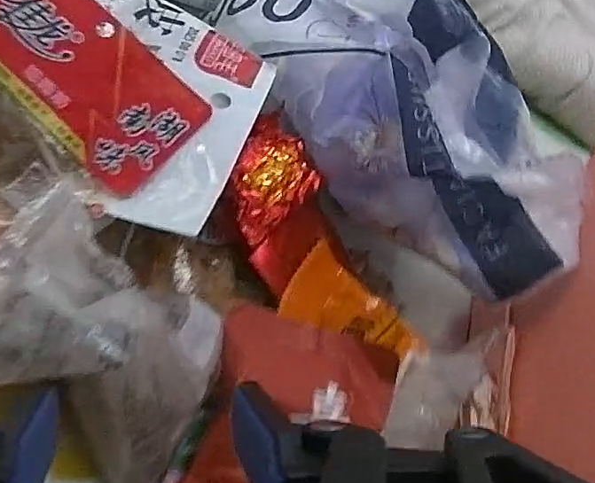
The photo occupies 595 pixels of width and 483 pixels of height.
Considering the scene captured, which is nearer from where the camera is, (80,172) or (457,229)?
(80,172)

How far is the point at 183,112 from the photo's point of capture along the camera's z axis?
0.235 metres

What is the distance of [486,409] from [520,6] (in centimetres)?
45.1

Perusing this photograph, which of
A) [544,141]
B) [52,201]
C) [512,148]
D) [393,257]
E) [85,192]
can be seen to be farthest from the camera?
[544,141]

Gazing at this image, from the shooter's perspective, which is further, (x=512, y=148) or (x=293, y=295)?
(x=512, y=148)

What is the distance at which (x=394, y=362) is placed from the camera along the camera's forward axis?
21.5 centimetres

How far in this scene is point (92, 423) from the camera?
17.9 cm

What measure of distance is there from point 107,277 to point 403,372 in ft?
0.328

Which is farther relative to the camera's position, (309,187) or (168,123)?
(309,187)

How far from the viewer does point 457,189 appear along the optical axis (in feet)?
0.837

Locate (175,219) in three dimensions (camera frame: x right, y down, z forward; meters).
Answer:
(-0.040, -0.007, 0.216)

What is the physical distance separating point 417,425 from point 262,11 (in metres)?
0.216

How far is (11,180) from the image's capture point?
210 millimetres

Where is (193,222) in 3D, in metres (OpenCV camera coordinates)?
(-0.034, -0.006, 0.214)

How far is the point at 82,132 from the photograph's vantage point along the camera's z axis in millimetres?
223

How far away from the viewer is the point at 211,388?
0.649 feet

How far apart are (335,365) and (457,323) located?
0.421 feet

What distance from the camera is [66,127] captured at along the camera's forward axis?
0.726ft

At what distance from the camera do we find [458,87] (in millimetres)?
277

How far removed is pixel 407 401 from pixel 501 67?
162mm

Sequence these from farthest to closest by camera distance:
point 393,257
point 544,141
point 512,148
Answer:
point 544,141 → point 393,257 → point 512,148

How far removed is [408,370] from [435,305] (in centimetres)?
10.8

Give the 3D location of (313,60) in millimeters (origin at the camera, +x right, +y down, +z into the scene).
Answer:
(9, -77, 278)
